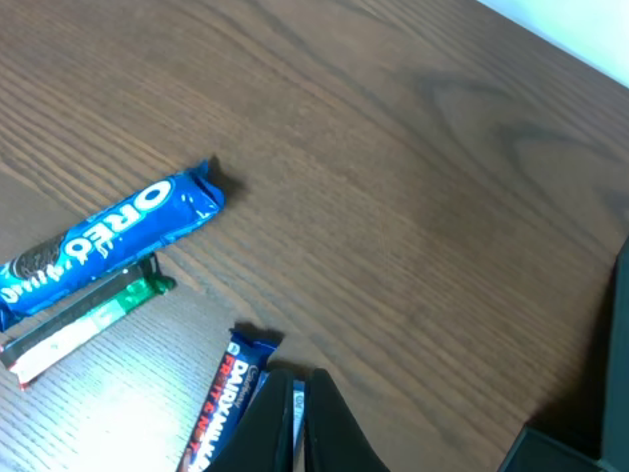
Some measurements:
### Please tell me whether the spot at (621, 128) or the spot at (39, 334) is farther from the camera.
the spot at (621, 128)

### the depth at the spot at (153, 252) in mm?
approximately 343 millimetres

### how far between the spot at (39, 334) and the spot at (383, 218)
[mm]
approximately 284 millimetres

### what depth is the spot at (311, 363) at
[mm]
approximately 346 millimetres

### If you stretched a string from the spot at (331, 127) straight to the spot at (153, 252), how long would it be in mm?
approximately 181 millimetres

### Could you estimate how far the spot at (383, 218) is from the camera in mm?
approximately 367 millimetres

### From the camera, how far is the spot at (473, 270) in mm?
approximately 367 millimetres

